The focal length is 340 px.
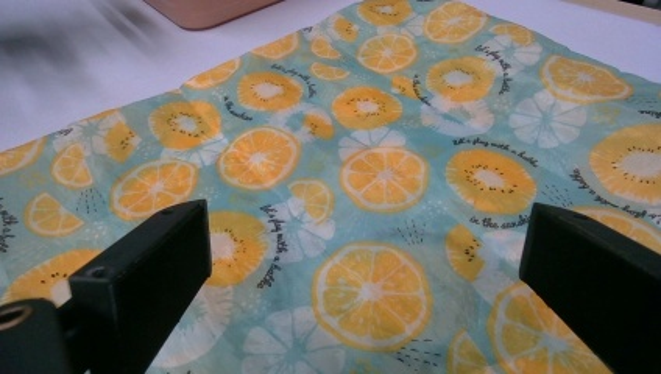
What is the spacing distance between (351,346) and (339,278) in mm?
31

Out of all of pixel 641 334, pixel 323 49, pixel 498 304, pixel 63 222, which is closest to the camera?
pixel 641 334

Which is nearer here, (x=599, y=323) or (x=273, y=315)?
(x=599, y=323)

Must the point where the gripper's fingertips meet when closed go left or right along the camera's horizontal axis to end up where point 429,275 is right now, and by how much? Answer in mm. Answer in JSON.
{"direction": "right", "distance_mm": 38}

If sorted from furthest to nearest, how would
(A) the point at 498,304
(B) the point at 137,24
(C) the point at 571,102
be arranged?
(B) the point at 137,24 → (C) the point at 571,102 → (A) the point at 498,304

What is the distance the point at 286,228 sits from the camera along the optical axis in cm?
17.8

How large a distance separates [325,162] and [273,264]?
71 mm

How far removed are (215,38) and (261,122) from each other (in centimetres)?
14.6

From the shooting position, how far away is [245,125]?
23.1 centimetres

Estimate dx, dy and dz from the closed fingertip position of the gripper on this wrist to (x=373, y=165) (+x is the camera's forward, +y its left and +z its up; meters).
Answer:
(0.091, -0.017, 0.019)

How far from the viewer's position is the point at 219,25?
33.9 cm

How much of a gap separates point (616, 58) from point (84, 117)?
0.418 meters

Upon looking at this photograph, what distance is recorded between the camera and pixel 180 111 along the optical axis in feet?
0.796

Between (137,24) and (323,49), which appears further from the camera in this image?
(137,24)

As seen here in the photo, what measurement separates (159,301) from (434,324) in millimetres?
114

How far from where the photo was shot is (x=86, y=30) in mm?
348

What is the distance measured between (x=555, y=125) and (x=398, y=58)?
12.4 cm

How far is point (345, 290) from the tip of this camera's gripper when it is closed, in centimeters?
6.0

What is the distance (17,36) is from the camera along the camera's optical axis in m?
0.346

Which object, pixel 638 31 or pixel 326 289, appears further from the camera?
pixel 638 31

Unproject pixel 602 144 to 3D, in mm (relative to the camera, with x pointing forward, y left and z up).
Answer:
(205, -166, 26)

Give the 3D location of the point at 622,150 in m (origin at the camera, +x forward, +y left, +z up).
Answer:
(0.201, -0.175, 0.022)

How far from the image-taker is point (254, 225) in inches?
7.12

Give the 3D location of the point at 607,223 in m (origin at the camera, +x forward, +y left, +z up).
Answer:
(0.172, -0.142, -0.019)

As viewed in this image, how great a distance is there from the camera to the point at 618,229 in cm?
17.0

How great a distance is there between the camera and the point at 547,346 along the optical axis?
0.136 m

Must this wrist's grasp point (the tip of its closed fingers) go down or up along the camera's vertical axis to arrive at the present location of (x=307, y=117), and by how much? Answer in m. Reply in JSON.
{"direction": "up", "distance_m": 0.054}
